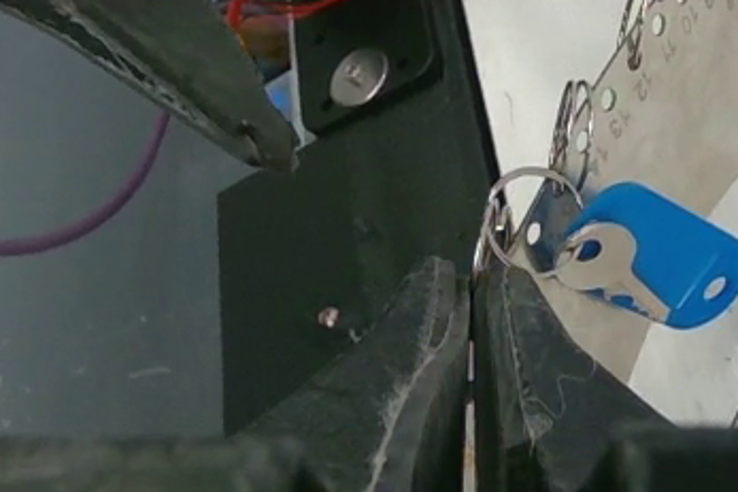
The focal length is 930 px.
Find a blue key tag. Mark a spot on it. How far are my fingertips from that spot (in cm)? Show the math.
Where the fingertips would meet: pixel (470, 284), depth ≈ 14.9 cm
Blue key tag: pixel (649, 256), depth ≈ 16.3 cm
Forward = object depth − fingertip depth = 16.3 − 14.9 = 1.4 cm
Right of the fingertips ≈ 3.1 cm
Down from the fingertips ≈ -0.3 cm
Distance = √(forward² + right² + down²) = √(1.4² + 3.1² + (-0.3)²) = 3.4 cm
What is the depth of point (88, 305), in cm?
44.2
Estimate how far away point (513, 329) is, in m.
0.112
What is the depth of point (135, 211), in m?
0.456
